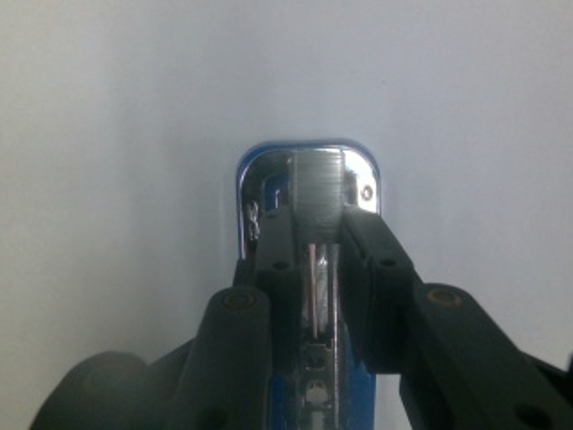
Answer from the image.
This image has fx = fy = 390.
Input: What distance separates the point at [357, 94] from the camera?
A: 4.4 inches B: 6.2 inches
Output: B
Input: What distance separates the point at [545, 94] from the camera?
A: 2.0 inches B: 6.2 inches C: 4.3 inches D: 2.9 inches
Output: B
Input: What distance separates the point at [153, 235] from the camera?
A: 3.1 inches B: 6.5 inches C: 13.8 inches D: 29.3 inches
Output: B
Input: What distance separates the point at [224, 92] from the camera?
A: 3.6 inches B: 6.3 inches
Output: B
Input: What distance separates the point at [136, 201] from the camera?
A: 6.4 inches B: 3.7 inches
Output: A
